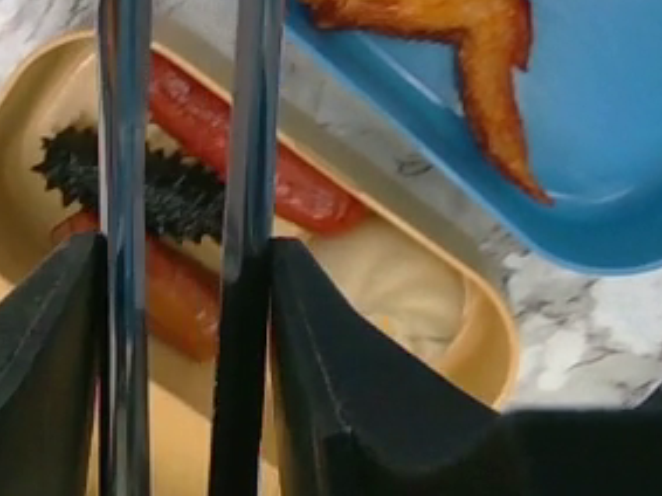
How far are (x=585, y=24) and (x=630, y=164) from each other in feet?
0.164

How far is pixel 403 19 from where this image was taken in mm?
281

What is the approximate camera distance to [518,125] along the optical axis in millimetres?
294

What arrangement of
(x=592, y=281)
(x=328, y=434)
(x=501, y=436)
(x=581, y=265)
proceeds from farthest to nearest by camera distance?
(x=592, y=281)
(x=581, y=265)
(x=328, y=434)
(x=501, y=436)

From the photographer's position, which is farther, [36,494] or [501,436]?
[36,494]

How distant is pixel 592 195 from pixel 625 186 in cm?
1.1

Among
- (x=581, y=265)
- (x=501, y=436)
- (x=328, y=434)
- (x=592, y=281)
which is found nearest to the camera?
(x=501, y=436)

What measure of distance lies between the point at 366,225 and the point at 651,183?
9.4 centimetres

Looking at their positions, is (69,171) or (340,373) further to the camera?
(69,171)

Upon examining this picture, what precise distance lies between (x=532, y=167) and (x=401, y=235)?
5.1 centimetres

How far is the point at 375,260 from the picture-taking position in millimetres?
306

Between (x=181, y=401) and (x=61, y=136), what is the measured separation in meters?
0.101

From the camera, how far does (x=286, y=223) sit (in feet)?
1.070

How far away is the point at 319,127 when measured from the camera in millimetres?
309

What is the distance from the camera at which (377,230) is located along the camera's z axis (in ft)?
1.013

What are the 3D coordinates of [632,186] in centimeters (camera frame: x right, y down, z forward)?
(9.9, -2.1, 31.6)

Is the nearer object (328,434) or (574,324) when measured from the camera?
(328,434)

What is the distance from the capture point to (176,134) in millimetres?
292

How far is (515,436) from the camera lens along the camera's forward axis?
0.035 m

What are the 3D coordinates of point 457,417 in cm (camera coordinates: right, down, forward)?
(1.0, 1.4, 8.1)

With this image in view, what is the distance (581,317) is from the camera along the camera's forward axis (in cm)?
34.8

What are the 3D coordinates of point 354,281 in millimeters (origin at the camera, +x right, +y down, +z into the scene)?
(7, 11, 306)

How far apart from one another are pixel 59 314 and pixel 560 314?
0.269 m
